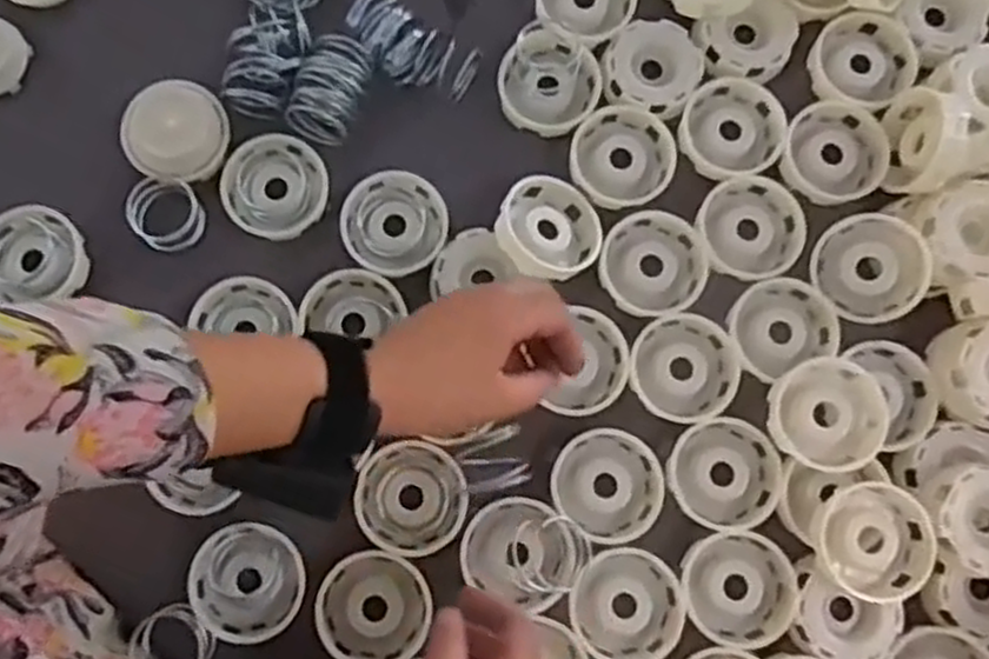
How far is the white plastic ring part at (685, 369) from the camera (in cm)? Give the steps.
Opposite edges: (630, 369), (741, 369)
Actual span ≈ 7.1 cm
Apparent span = 741 − 630 = 111 px
Focal length ≈ 890 px
Depth = focal length × actual span ÷ apparent span = 890 × 7.1 ÷ 111 = 56.9 cm
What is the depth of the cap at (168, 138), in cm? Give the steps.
Opposite edges: (119, 131), (231, 131)
Actual span ≈ 7.3 cm
Apparent span = 231 − 119 = 112 px
Depth = focal length × actual span ÷ apparent span = 890 × 7.3 ÷ 112 = 58.0 cm
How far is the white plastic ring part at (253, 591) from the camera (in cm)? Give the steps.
Opposite edges: (246, 522), (246, 645)
Actual span ≈ 7.5 cm
Apparent span = 645 − 522 = 123 px
Depth = focal length × actual span ÷ apparent span = 890 × 7.5 ÷ 123 = 54.3 cm
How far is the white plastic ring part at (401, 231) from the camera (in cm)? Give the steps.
Opposite edges: (339, 223), (449, 223)
Actual span ≈ 7.3 cm
Apparent span = 449 − 339 = 110 px
Depth = focal length × actual span ÷ apparent span = 890 × 7.3 ÷ 110 = 59.1 cm
